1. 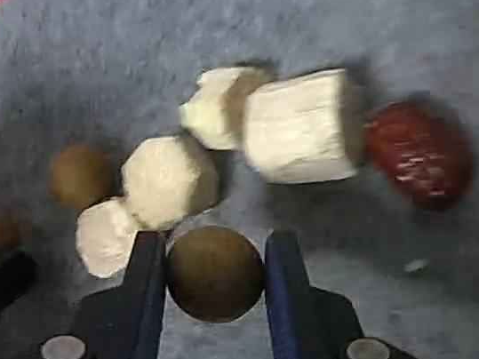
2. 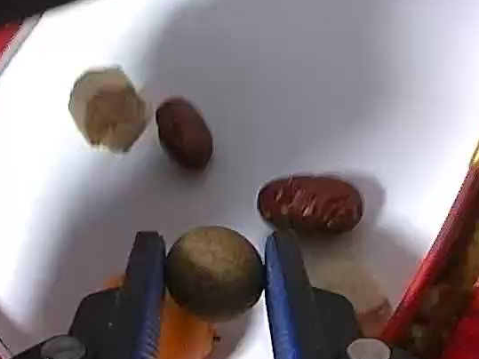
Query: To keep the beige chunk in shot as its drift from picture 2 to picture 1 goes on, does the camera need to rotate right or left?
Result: Right.
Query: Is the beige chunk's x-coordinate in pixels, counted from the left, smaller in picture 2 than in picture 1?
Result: Yes.
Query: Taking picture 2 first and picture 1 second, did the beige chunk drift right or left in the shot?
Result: Right.
